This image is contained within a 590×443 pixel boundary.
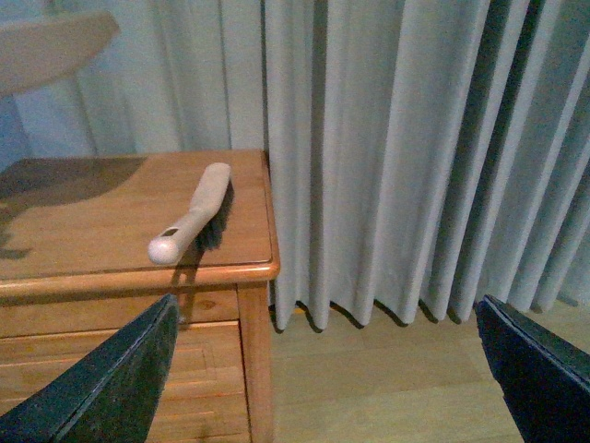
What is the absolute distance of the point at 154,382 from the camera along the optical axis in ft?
0.285

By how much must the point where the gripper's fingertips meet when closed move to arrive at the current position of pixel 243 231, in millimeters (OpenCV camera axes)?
(-76, -16, 392)

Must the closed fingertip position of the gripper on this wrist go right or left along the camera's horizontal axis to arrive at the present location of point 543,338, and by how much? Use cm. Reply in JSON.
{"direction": "right", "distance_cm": 4.7}

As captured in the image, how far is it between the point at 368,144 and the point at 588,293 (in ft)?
3.051

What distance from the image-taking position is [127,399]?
7.6cm

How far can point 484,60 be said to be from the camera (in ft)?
2.428

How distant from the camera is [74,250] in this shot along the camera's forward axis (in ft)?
1.505

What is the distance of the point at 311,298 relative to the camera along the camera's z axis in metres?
1.029

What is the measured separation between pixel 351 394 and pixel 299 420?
0.473 ft

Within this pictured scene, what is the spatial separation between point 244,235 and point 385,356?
685mm

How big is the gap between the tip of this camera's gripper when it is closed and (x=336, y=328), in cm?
102.8

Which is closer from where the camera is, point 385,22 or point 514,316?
point 514,316

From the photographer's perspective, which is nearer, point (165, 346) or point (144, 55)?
point (165, 346)

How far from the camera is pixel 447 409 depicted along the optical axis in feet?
2.780

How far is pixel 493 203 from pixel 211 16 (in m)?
0.758

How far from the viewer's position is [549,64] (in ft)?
2.567

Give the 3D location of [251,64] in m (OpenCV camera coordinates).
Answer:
(-0.083, -0.310, 0.700)

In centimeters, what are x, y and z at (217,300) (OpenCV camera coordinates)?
(-9.8, 9.4, 46.5)

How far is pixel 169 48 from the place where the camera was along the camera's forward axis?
687 millimetres

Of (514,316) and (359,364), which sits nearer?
(514,316)

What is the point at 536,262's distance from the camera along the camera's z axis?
3.471 ft

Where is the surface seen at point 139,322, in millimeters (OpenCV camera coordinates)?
(-36, 22, 85)

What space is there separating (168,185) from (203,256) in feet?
0.787

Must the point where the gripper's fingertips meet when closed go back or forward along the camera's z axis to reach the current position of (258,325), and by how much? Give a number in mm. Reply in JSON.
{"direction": "forward", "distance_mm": 395}

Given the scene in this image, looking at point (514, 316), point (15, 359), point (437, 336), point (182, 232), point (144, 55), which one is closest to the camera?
point (514, 316)

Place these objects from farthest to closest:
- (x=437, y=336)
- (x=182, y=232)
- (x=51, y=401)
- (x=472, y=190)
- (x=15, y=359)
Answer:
(x=437, y=336), (x=472, y=190), (x=15, y=359), (x=182, y=232), (x=51, y=401)

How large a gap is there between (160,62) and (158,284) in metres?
0.462
